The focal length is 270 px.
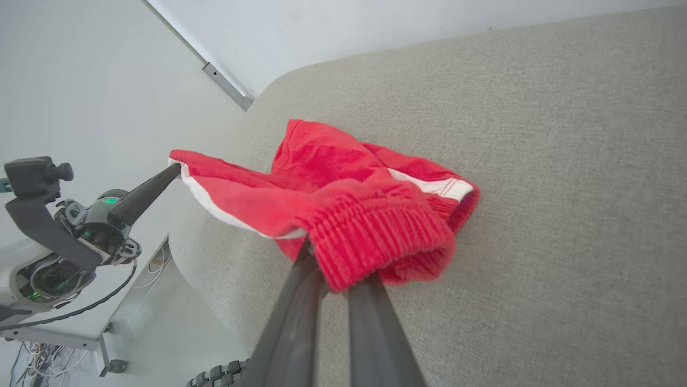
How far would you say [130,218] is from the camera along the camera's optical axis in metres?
0.259

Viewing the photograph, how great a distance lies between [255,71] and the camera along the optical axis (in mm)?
965

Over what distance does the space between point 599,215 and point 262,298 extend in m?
0.292

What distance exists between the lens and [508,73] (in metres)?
0.252

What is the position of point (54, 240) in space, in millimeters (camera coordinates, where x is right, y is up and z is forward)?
(-255, -43, 221)

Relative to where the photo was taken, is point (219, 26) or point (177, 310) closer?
point (219, 26)

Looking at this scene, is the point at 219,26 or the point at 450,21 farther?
the point at 219,26

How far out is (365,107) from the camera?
0.332 metres

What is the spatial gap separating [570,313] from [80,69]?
124.5 cm

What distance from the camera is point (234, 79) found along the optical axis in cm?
109.6

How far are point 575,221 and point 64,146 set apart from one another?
1235mm

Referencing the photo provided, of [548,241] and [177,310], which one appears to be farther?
[177,310]

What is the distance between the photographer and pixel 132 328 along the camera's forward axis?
993 millimetres

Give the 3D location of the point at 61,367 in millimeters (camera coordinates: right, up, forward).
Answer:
(-1117, -699, 963)

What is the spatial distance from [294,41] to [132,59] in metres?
0.611

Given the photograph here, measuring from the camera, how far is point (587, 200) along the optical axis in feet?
0.529

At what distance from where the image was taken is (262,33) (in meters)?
0.765
